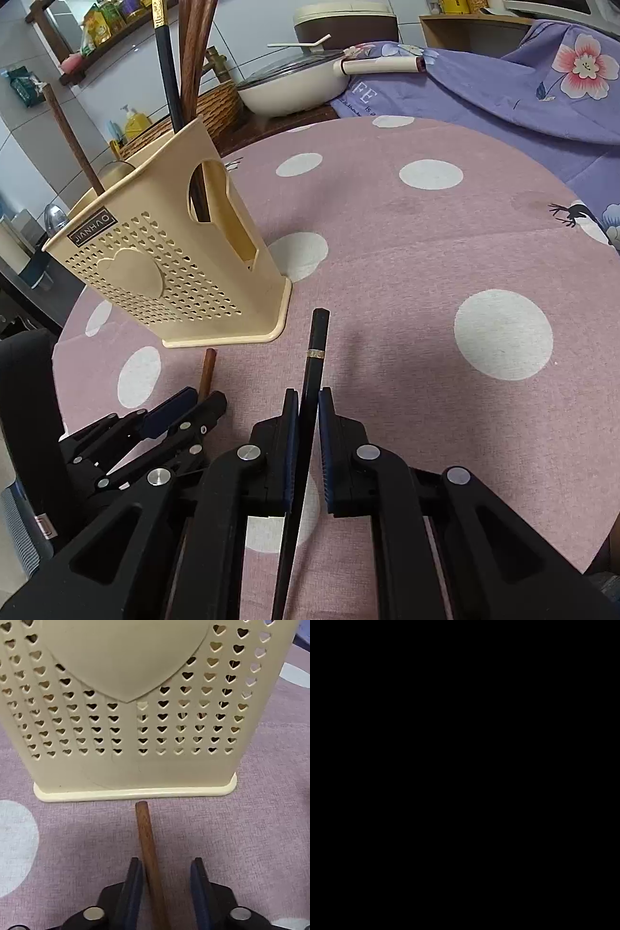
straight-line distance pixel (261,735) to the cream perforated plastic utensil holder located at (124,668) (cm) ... 15
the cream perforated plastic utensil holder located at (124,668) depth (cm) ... 9
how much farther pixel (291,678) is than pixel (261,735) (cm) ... 8
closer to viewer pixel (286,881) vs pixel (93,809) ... pixel (286,881)
